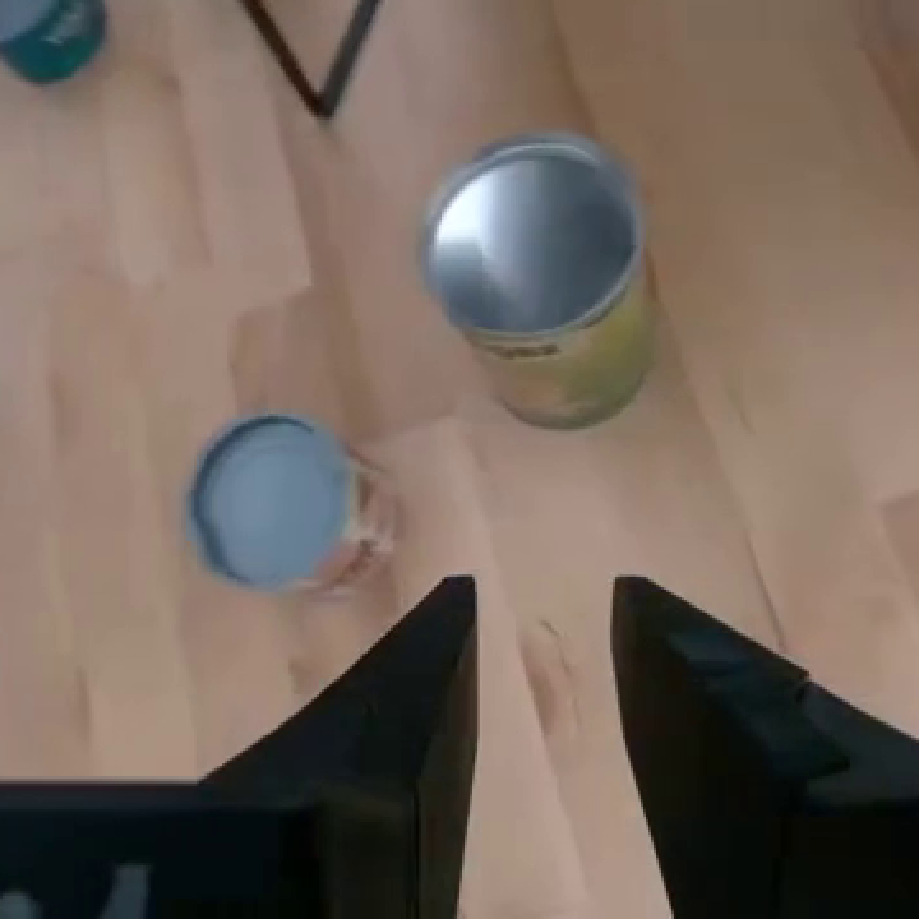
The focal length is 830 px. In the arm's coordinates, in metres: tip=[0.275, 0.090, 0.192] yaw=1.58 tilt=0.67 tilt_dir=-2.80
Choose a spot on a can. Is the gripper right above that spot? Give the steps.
Can: pixel (529, 241)
Spot straight below the gripper: (648, 660)
Offset right in the picture ≈ -0.022 m
Offset up in the picture ≈ 0.114 m
Picture right, in the arm's axes = (cos(yaw), sin(yaw)) = (cos(1.58), sin(1.58)) = (-0.009, 1.000)
Picture up, in the arm's axes = (-sin(yaw), cos(yaw)) = (-1.000, -0.009)
Move = offset right · picture right + offset up · picture up = -0.022 · (-0.009, 1.000) + 0.114 · (-1.000, -0.009) = (-0.114, -0.023) m
Goal = tip + move = (0.275, 0.090) + (-0.114, -0.023) = (0.161, 0.067) m
Distance to move = √((-0.114)² + (-0.023)²) = 0.116 m
Lined up (within 0.02 m)? 0.116 ≥ 0.02, so no
